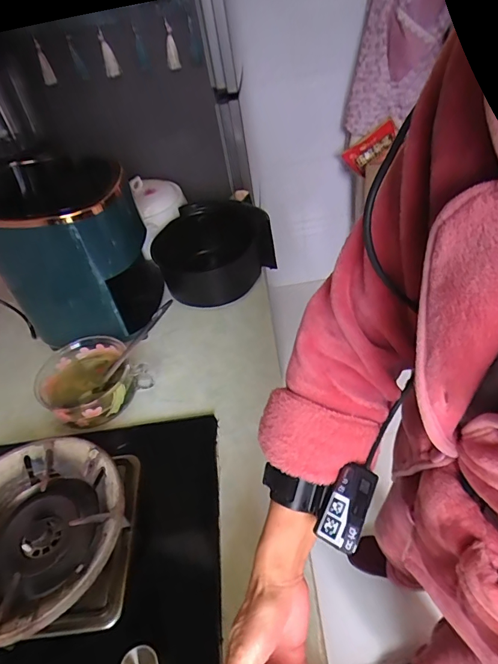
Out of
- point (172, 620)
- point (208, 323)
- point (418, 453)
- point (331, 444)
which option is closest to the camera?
point (331, 444)

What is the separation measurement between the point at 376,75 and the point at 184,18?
2.495ft

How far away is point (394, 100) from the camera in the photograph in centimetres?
137.2

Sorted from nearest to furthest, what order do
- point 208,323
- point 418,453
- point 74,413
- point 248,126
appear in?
point 418,453 < point 74,413 < point 208,323 < point 248,126

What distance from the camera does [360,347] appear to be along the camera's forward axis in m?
0.349

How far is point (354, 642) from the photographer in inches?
39.87

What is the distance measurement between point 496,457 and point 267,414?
0.196 metres

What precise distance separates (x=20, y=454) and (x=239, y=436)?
300mm

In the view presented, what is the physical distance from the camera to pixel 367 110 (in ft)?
4.637

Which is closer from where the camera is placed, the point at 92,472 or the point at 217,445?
the point at 92,472

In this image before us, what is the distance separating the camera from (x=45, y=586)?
497 millimetres

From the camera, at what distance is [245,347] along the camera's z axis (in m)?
0.757

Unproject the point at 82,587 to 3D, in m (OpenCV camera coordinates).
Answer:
(-0.175, 0.268, 0.443)

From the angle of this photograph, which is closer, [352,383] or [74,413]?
[352,383]

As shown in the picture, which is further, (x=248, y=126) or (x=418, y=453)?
(x=248, y=126)

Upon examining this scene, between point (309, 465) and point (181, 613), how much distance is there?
77.1 centimetres

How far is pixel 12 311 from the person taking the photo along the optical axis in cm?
90.0

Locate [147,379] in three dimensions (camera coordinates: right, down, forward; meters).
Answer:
(-0.165, 0.077, 0.684)

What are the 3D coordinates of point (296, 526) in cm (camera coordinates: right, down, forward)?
(4.3, 17.5, 38.0)

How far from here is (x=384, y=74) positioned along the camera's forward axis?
1326 millimetres

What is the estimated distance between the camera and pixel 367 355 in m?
0.351

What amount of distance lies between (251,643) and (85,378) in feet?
1.595

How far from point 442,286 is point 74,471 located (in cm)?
53.0
